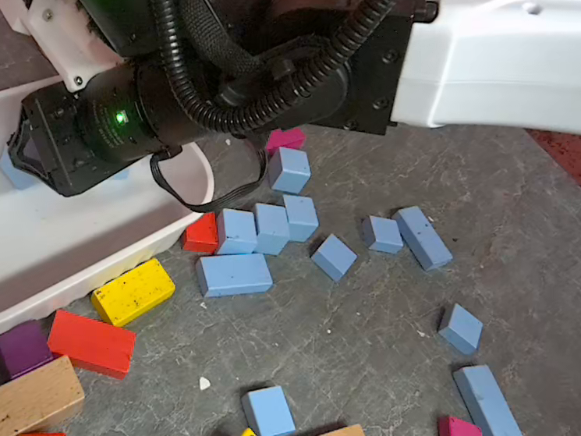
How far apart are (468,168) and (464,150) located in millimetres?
31

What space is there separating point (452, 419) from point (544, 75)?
31.1 centimetres

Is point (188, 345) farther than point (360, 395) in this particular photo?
No

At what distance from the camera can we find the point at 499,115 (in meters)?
0.247

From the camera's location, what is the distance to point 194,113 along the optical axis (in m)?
0.251

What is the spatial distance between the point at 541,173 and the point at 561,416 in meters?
0.317

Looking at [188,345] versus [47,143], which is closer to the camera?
[47,143]

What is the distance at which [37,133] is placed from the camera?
292 millimetres

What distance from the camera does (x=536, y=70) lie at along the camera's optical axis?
0.766 feet

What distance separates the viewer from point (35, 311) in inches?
12.55

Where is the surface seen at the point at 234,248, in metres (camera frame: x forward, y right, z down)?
(0.458, -0.052, 0.024)

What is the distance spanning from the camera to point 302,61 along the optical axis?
0.229m

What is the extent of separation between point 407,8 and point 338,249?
0.312 meters

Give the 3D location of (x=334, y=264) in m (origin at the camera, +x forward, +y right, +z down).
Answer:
(0.503, 0.033, 0.038)

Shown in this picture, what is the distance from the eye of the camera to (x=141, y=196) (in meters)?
0.457

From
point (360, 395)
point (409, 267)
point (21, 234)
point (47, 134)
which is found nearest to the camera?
point (47, 134)

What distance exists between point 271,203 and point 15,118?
0.250 metres

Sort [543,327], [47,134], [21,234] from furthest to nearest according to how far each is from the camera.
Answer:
[543,327] → [21,234] → [47,134]

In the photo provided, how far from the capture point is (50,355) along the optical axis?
0.327m

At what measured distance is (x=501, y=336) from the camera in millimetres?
568

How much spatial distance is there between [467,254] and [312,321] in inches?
8.62

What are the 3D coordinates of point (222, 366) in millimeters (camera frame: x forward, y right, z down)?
(414, -56, 106)

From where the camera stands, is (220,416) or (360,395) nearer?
(220,416)
